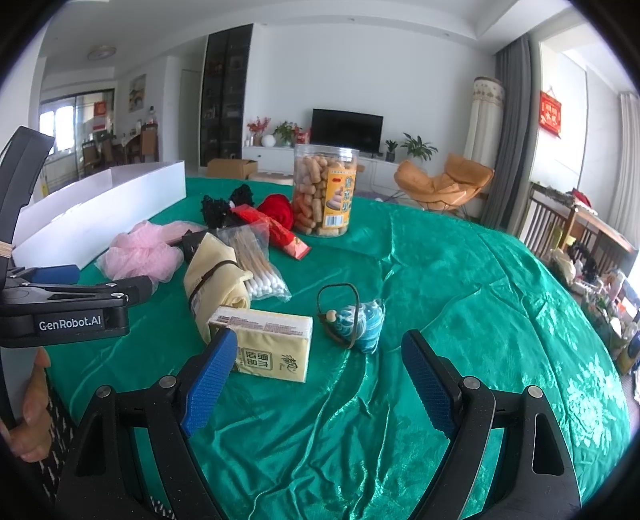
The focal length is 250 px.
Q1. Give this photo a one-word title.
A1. Tabletop

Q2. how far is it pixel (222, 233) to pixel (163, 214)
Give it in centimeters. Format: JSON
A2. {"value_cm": 25.3}

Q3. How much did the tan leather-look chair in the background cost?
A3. The photo doesn't show what the chair cost, so I can't tell.

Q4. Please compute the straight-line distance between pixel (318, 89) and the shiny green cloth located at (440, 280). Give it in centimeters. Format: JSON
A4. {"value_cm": 304.8}

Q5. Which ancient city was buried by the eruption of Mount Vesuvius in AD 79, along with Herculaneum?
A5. Pompeii

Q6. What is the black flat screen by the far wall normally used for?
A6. Watching shows and films

